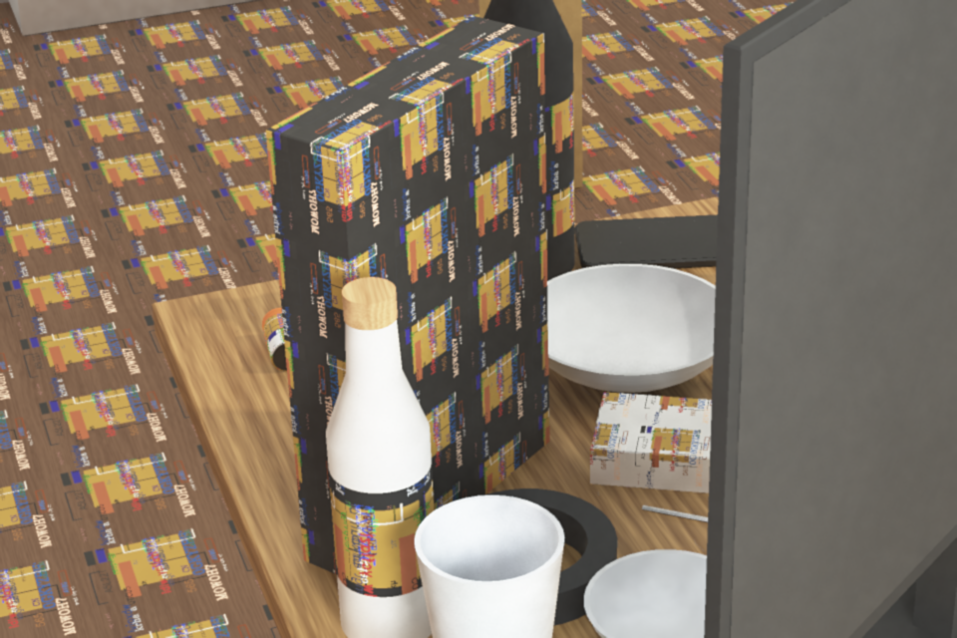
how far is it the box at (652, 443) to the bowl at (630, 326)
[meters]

0.2 m

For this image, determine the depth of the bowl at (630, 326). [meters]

1.6 m

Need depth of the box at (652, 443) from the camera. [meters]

1.4 m

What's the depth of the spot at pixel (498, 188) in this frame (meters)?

1.3 m

